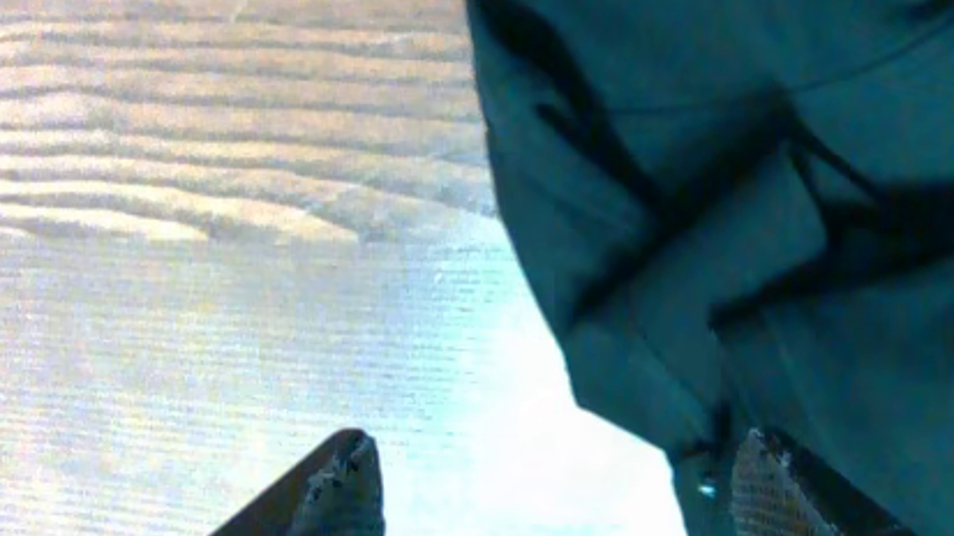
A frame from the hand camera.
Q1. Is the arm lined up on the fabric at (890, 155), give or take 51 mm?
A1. no

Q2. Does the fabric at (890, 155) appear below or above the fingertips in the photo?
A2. above

